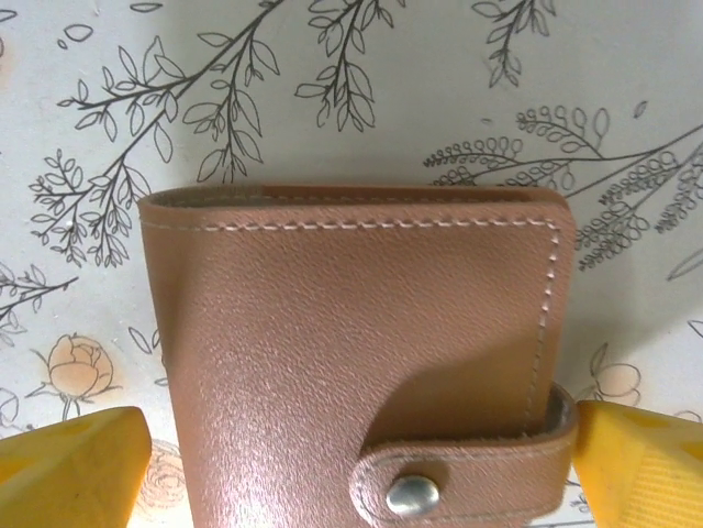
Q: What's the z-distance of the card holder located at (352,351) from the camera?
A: 72 mm
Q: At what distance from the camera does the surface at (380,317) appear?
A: 71 mm
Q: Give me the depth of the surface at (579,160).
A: 81 mm
